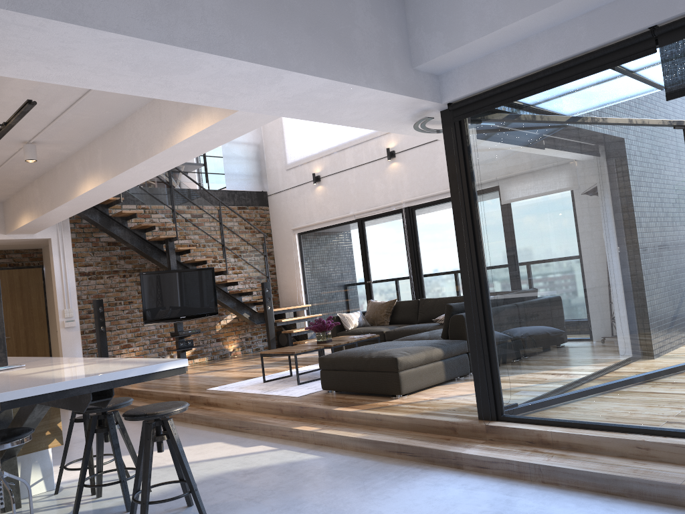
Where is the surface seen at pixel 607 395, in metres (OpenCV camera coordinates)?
(1.47, 0.72, 3.30)

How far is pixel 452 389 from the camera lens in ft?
16.4

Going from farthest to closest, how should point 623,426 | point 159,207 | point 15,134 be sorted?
point 159,207
point 15,134
point 623,426

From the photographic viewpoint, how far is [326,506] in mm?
3202

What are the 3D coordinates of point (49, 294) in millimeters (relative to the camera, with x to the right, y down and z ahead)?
(-4913, 480, 9935)

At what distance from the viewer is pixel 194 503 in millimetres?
3495

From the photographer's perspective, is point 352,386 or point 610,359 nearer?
point 610,359

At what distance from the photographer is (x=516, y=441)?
3.58 meters

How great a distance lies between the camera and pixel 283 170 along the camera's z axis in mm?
10884

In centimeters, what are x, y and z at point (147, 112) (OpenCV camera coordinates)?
(-162, -127, 493)

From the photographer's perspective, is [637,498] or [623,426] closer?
[637,498]

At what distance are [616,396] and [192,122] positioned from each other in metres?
3.38

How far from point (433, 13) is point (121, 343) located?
7306 millimetres

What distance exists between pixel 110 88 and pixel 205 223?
6.38 meters

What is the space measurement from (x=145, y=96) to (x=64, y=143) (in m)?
3.22

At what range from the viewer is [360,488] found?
3.42 m

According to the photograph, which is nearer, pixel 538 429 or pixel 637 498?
pixel 637 498

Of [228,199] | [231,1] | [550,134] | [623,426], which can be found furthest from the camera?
[228,199]

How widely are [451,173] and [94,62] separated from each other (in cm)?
226

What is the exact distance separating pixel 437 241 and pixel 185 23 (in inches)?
251

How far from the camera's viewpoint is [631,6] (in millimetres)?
2932

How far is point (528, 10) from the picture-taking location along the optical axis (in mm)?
3053

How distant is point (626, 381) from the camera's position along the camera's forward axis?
3.22 meters
